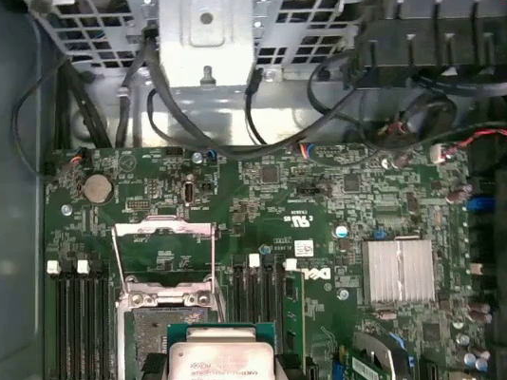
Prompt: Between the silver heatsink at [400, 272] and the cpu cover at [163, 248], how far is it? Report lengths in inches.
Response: 6.4 in

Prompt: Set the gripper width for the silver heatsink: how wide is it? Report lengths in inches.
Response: 1.9 in

